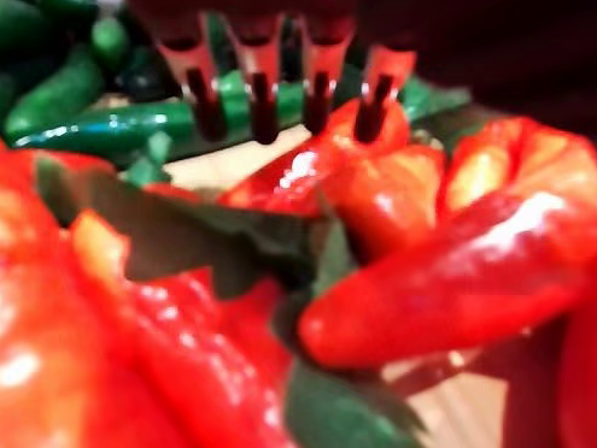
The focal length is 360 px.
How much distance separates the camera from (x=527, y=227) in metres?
0.078

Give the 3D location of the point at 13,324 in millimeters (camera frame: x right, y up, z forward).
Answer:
(-63, -22, 82)

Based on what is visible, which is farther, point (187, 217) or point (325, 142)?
point (325, 142)

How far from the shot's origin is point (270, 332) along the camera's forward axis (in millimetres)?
98

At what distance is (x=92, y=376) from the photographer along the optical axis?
80mm

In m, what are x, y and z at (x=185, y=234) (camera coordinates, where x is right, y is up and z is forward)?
(-0.031, -0.003, 0.100)

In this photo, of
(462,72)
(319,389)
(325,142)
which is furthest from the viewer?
(325,142)

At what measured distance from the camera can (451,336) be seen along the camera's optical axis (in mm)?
87

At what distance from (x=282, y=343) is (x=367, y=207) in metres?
0.043

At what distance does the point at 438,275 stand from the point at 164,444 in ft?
0.243

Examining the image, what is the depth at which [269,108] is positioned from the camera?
0.420 ft

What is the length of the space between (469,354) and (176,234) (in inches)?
3.50

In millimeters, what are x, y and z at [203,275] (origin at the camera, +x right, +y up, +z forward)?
(-25, -14, 98)

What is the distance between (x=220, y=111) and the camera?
120 mm

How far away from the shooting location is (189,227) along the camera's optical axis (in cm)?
10.0

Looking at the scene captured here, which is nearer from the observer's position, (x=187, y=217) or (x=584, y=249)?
(x=584, y=249)

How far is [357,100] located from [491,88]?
12.2cm

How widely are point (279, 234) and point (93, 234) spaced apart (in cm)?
5.2

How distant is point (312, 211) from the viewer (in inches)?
4.27

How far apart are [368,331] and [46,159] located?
0.357 feet

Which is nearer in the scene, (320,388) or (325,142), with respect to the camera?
(320,388)

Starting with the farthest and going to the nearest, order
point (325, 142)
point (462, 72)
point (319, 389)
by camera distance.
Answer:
1. point (325, 142)
2. point (319, 389)
3. point (462, 72)

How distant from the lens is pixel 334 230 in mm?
103
